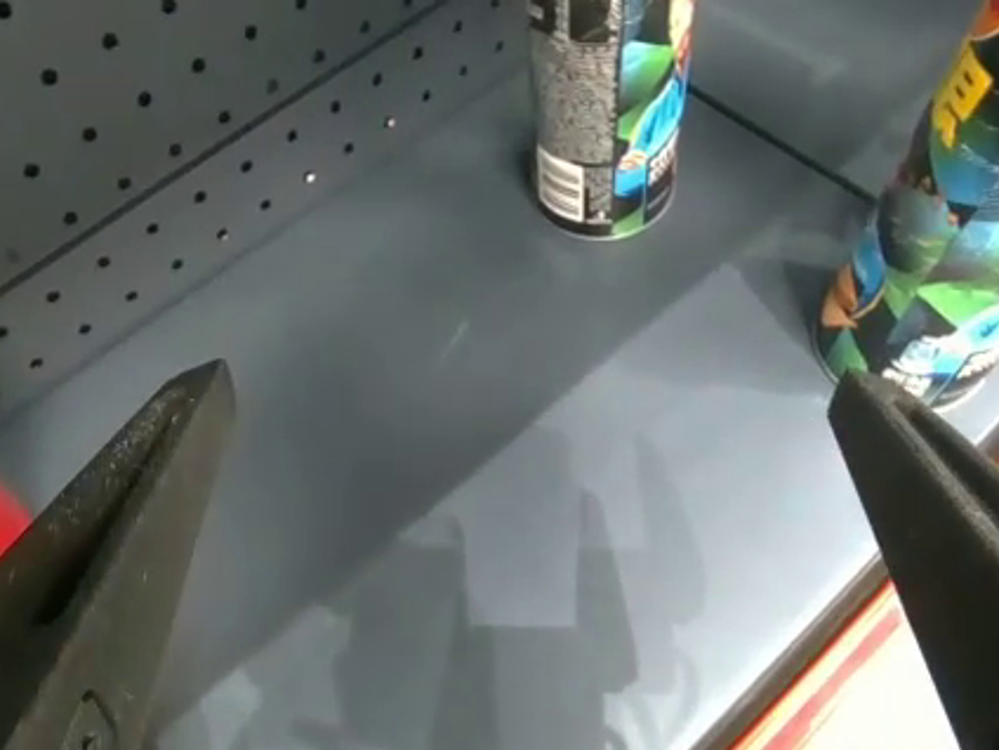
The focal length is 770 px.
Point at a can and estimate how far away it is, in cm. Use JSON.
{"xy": [609, 48], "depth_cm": 26.2}
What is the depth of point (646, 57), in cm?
26.9
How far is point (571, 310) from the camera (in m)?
0.318
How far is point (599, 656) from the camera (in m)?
0.256
